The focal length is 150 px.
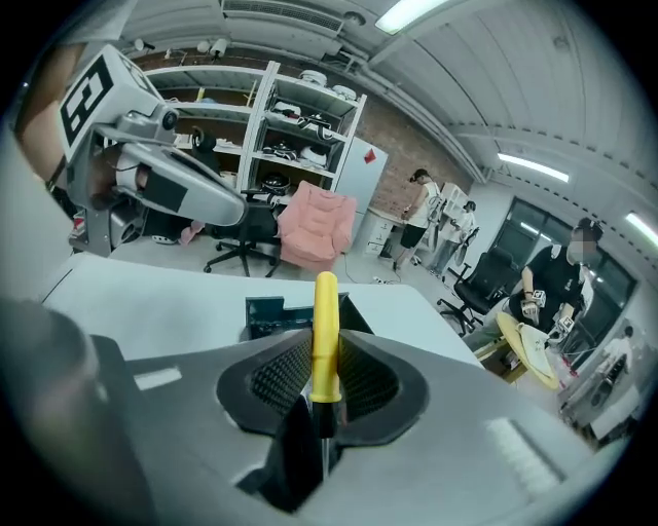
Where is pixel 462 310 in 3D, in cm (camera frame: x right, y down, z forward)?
(173.1, 69.8, 157.3)

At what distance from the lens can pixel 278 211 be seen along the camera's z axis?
74.14 inches

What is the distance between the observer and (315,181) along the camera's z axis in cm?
220.8

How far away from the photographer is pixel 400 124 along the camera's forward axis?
201.9cm

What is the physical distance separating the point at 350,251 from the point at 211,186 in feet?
8.198

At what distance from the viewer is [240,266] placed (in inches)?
57.39

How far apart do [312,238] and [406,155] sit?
2435 millimetres

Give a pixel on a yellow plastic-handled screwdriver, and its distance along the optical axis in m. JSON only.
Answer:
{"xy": [325, 309], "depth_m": 0.112}

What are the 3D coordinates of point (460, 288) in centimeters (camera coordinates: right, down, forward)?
(163.1, 38.9, 155.6)

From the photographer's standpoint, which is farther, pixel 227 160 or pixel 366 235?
pixel 366 235

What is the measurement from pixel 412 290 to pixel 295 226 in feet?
4.149

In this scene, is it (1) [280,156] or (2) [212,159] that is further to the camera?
(1) [280,156]

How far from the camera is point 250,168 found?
1.470 metres

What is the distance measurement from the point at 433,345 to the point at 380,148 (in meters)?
2.838

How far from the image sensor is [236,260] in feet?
4.966

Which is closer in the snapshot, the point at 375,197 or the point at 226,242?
the point at 226,242

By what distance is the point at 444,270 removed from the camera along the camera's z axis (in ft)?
9.837

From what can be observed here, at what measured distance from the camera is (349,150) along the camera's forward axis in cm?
157.6
